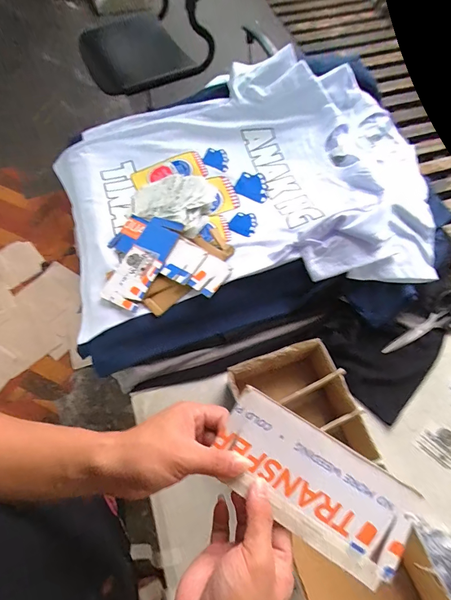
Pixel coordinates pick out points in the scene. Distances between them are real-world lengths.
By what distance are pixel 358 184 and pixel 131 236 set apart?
1.439 ft

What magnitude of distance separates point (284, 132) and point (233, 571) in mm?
755

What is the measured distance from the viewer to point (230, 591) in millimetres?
233

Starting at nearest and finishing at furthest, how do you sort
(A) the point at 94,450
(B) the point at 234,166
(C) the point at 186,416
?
(A) the point at 94,450
(C) the point at 186,416
(B) the point at 234,166

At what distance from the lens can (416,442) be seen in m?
0.516

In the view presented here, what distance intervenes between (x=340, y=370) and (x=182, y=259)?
31.0 cm

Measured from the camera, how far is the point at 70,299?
4.847 ft

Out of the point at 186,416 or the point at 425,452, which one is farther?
the point at 425,452

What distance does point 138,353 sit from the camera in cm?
54.0

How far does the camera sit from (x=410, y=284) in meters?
0.559

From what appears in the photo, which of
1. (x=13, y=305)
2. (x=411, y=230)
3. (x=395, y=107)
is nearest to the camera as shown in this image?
(x=411, y=230)

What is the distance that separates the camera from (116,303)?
1.797 ft

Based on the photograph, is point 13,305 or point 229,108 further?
point 13,305

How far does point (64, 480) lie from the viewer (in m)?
0.280

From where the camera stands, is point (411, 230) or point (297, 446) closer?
point (297, 446)

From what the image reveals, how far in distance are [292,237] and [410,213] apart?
20.6 centimetres

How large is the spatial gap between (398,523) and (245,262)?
401 millimetres

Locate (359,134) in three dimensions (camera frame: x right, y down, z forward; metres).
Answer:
(0.288, -0.356, 0.707)

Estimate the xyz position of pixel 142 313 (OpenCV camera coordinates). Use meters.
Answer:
(-0.139, 0.023, 0.550)

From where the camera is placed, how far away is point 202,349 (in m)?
0.558

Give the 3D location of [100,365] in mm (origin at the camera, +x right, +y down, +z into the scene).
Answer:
(-206, 107, 542)

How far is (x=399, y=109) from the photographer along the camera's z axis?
216.4 cm

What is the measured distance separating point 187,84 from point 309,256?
4.224 feet
